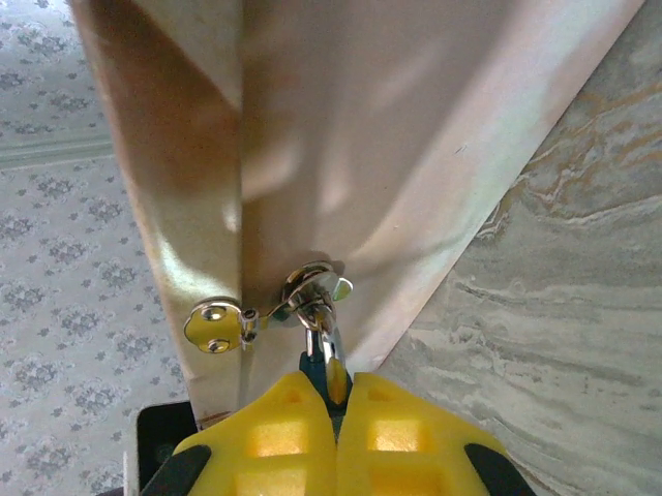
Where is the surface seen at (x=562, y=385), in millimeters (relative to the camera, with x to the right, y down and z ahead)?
(58, 35, 102)

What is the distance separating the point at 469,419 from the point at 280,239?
0.105 m

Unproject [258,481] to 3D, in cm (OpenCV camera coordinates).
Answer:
(-1.1, 3.5, 6.1)

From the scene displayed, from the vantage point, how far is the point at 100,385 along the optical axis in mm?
582

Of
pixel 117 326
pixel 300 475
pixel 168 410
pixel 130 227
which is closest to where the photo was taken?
pixel 300 475

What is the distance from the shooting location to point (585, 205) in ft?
0.279

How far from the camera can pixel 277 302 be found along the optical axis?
99 millimetres

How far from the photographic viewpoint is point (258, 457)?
2.52 inches

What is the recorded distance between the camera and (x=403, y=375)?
179 mm

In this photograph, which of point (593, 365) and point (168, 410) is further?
point (168, 410)

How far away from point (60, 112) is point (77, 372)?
15.68 inches

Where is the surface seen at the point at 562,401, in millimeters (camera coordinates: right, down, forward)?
(59, 39, 103)

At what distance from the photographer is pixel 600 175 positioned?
8.1 cm

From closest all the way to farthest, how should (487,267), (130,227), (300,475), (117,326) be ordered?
1. (300,475)
2. (487,267)
3. (117,326)
4. (130,227)

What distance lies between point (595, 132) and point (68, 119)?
29.82 inches

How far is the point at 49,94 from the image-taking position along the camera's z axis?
58.5 centimetres

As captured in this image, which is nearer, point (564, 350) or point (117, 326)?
point (564, 350)

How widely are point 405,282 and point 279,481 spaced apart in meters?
0.078

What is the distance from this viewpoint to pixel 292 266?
9.0cm

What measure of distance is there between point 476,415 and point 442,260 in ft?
0.188

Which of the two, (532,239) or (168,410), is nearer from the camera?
(532,239)

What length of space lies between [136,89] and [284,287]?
0.058m

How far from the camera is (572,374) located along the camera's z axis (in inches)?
3.86
